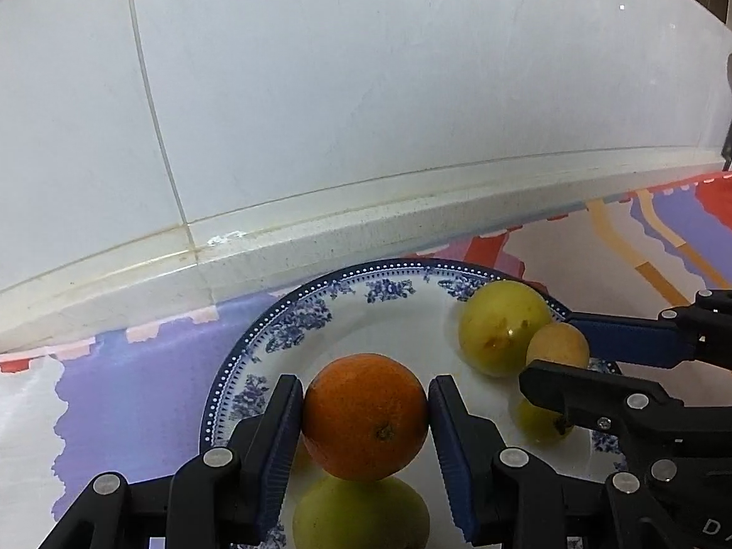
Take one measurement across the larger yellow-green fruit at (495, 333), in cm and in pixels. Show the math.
Physical size ≈ 4.8 cm
Endpoints: (475, 369), (524, 284)
Size in pixels = √((524 - 475)² + (369 - 284)²) = 98 px
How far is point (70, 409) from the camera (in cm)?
17.5
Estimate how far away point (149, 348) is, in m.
0.204
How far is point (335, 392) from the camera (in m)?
0.106
